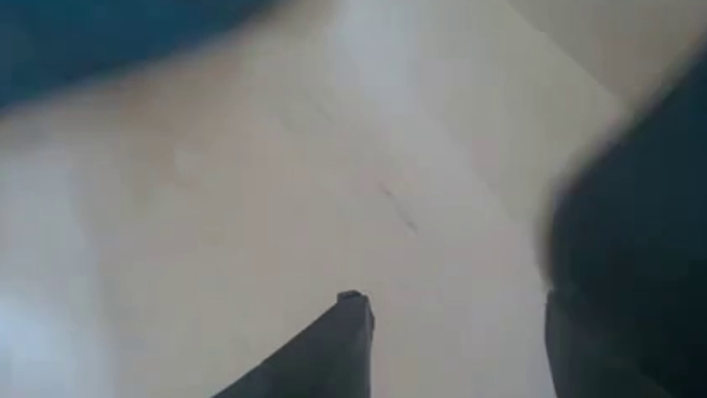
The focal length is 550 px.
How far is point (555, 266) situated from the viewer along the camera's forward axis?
5.75 inches

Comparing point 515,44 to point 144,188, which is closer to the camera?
point 515,44

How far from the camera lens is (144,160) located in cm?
24.7

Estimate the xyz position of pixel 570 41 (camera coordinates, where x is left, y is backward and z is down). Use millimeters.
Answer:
(-71, -176, -52)

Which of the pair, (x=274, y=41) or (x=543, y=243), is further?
(x=274, y=41)

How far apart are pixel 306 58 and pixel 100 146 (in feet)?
0.352

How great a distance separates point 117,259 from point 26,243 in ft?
0.195

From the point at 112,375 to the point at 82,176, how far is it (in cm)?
10.0

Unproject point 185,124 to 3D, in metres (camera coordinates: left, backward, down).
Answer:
(0.070, -0.246, -0.031)

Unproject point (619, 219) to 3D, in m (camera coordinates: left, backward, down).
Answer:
(-0.065, -0.129, 0.005)

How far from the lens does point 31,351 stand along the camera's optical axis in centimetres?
22.6

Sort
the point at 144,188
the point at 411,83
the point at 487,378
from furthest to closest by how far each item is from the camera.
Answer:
the point at 144,188 > the point at 411,83 > the point at 487,378

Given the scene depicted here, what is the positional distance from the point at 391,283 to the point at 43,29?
8.53 inches

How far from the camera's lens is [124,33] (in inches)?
10.80

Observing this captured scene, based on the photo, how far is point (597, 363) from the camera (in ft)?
0.257

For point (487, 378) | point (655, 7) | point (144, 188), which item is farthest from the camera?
point (144, 188)

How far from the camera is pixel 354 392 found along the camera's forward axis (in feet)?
0.276

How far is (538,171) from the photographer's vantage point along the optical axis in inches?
6.36

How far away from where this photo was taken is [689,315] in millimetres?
112

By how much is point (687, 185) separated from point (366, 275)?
0.094 metres

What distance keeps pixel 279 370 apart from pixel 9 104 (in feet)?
1.001

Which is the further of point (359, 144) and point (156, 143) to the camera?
point (156, 143)

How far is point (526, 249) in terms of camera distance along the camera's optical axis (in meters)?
0.153
